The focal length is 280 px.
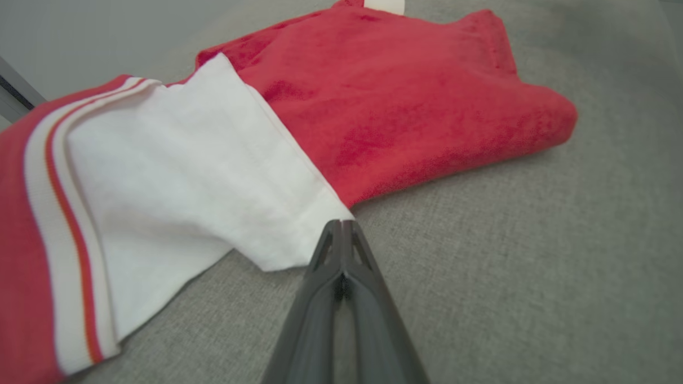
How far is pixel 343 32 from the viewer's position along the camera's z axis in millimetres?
153

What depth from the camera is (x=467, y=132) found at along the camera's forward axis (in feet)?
0.36

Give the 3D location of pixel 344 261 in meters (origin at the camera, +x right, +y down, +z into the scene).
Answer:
(0.001, 0.021, 0.079)

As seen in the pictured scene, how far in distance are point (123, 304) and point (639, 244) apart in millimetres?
192

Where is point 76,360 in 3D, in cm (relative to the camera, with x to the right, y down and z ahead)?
(-8.6, 5.4, 8.1)

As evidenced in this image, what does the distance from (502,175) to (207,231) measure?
0.405 feet

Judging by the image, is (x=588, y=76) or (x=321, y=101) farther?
(x=588, y=76)

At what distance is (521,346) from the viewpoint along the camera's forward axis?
7.7 cm

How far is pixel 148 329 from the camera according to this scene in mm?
88

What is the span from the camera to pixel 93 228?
0.10m

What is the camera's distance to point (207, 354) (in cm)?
8.2

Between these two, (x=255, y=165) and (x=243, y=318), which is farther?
(x=255, y=165)

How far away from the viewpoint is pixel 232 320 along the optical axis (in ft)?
0.29

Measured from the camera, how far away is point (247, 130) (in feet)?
0.40

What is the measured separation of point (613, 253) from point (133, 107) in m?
0.21

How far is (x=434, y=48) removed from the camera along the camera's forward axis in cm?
13.3

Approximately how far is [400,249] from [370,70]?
0.08 metres

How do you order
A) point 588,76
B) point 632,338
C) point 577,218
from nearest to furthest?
point 632,338 → point 577,218 → point 588,76

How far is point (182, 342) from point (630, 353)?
14.0 centimetres

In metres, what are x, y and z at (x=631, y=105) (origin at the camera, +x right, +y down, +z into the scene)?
(0.161, -0.049, 0.141)

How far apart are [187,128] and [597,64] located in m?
0.24

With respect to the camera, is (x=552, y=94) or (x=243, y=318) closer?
(x=243, y=318)

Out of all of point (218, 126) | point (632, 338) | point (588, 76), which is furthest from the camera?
point (588, 76)
